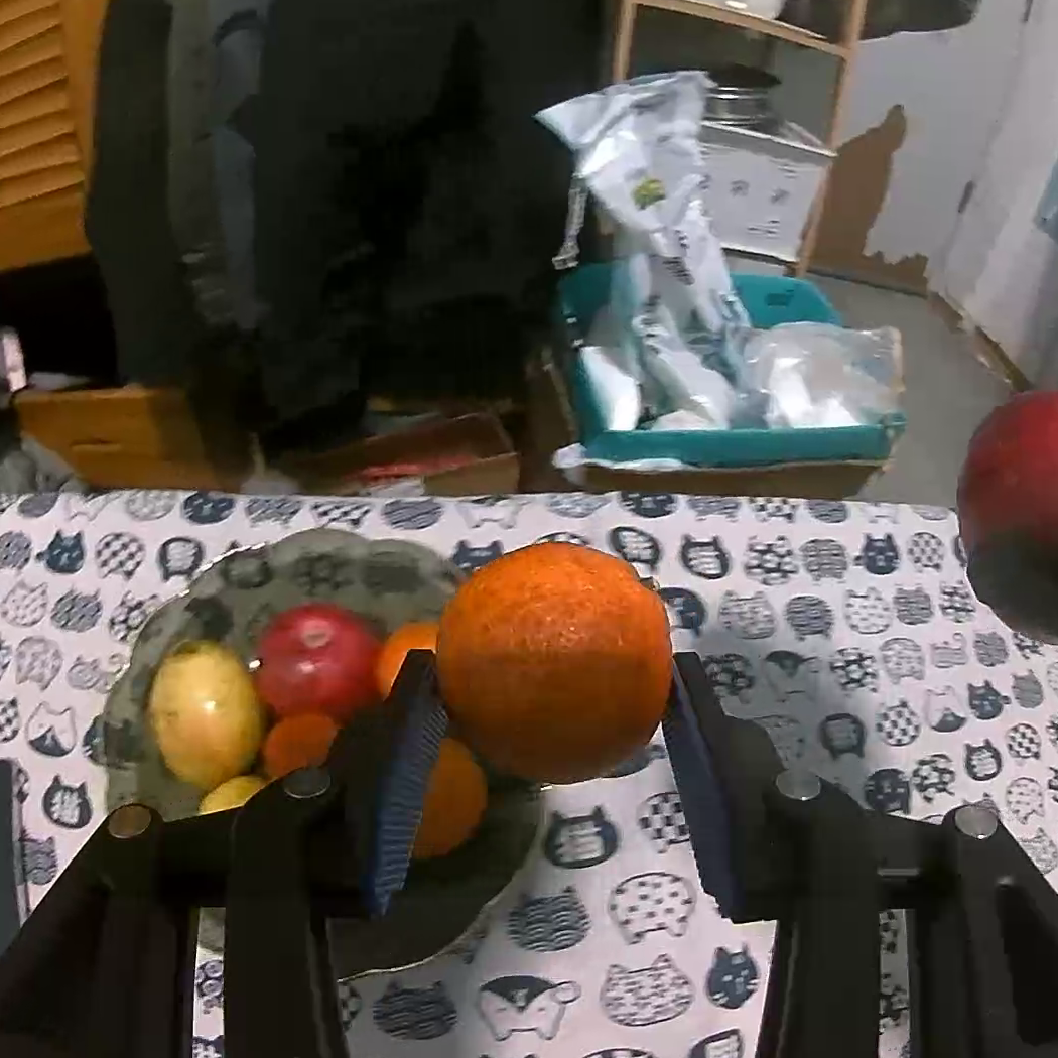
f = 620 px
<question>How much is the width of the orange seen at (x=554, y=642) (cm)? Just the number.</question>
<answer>4.1</answer>
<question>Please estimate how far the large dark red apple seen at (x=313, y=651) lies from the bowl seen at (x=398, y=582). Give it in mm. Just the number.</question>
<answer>97</answer>
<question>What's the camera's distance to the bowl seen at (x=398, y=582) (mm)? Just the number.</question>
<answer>378</answer>
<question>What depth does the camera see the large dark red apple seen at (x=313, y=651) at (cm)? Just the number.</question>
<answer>28.6</answer>
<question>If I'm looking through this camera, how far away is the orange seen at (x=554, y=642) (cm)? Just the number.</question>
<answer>10.0</answer>
